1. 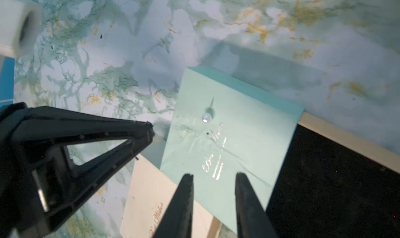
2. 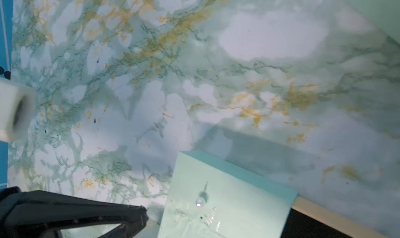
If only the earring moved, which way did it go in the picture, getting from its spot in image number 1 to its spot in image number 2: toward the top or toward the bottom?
Toward the bottom
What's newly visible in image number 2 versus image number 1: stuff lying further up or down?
Up
